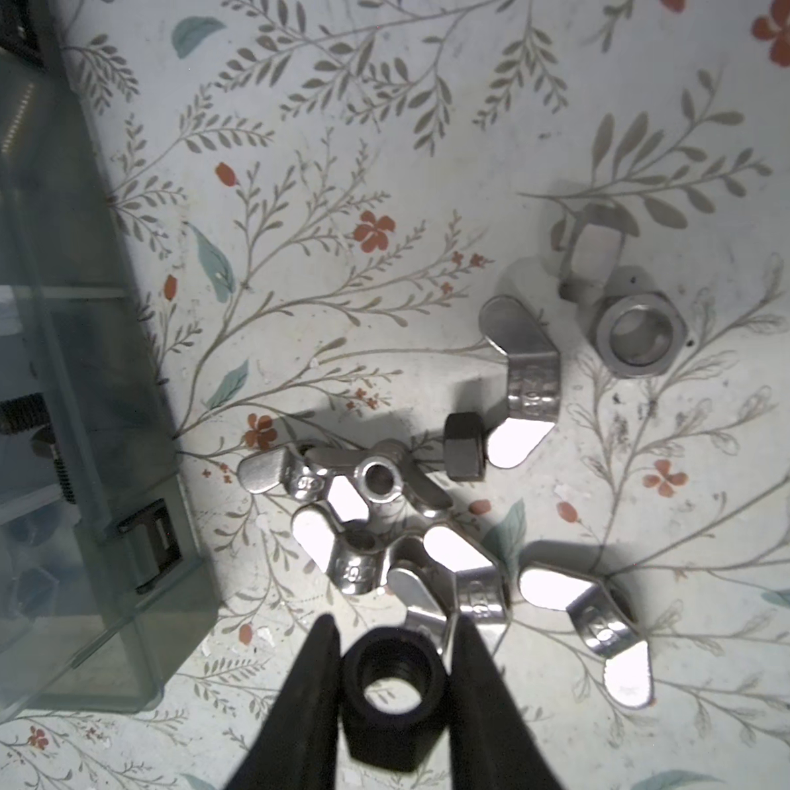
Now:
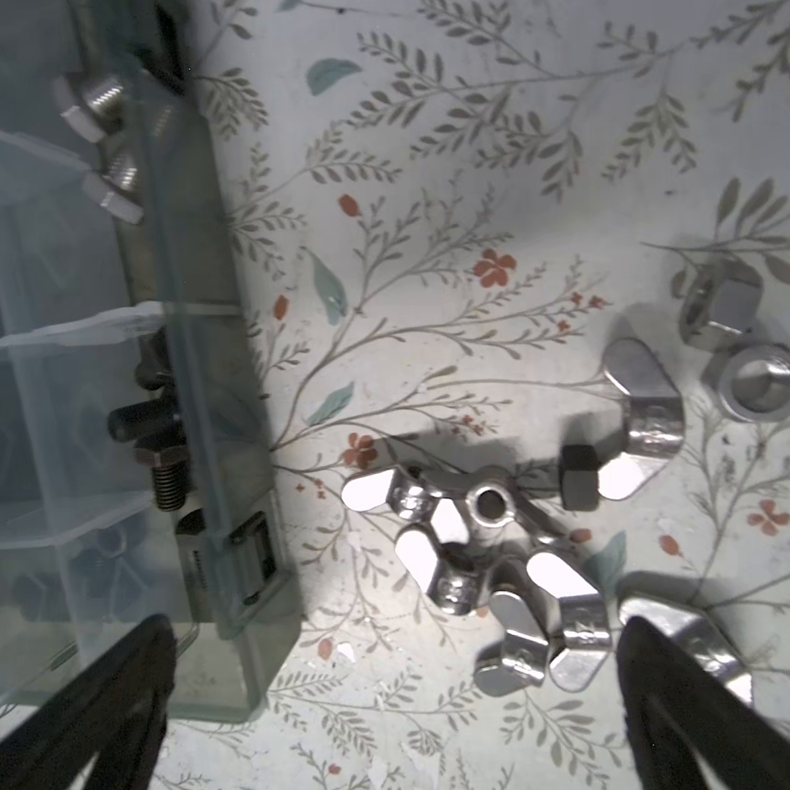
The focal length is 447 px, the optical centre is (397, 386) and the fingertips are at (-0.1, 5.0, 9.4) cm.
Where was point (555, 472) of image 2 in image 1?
[443, 443]
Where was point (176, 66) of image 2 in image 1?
[30, 35]
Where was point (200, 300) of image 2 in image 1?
[66, 284]
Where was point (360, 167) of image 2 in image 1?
[233, 132]
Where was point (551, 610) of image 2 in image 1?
[453, 584]
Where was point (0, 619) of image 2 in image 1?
out of view
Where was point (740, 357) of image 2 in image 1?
[615, 309]
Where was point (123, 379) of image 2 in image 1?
[16, 370]
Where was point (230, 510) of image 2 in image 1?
[110, 500]
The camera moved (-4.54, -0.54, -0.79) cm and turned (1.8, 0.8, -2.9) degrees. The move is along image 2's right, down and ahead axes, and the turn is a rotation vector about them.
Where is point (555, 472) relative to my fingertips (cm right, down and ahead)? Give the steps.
In image 1: (443, 443)
Lens distortion: small
With the camera's turn undone = (443, 443) rotated by (-1.8, -0.8, 2.9) degrees = (434, 459)
Parallax in x = 434 - 555 = -121 px
Pixels from centre = 434 - 397 = 37 px
Depth = (focal length · move right - pixels from centre · move ahead) / parallax = (447 · (-4.54) - 37 · (-0.79)) / (-121) = (-2029.38 - (-29.23)) / (-121) = -2000.15 / (-121) = 16.5 cm
Right of the camera ≈ 5.8 cm
Down from the camera ≈ 3.0 cm
Offset = (right, down, depth) - fingertips = (5.8, 3.0, 16.5) - (-0.1, 5.0, 9.4) = (5.9, -2.0, 7.1) cm
Between the fingers? no
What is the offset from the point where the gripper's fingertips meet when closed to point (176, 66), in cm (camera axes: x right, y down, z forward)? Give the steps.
In image 1: (30, 35)
Lens distortion: small
With the camera's turn undone = (30, 35) rotated by (-1.8, -0.8, 2.9) degrees = (46, 36)
Parallax in x = 46 - 176 = -130 px
Pixels from centre = 46 - 397 = -351 px
Depth = (focal length · move right - pixels from centre · move ahead) / parallax = (447 · (-4.54) - (-351) · (-0.79)) / (-130) = (-2029.38 - 277.29) / (-130) = -2306.67 / (-130) = 17.7 cm
Right of the camera ≈ -8.8 cm
Down from the camera ≈ -11.9 cm
Offset = (right, down, depth) - fingertips = (-8.8, -11.9, 17.7) - (-0.1, 5.0, 9.4) = (-8.7, -16.9, 8.3) cm
Between the fingers? no
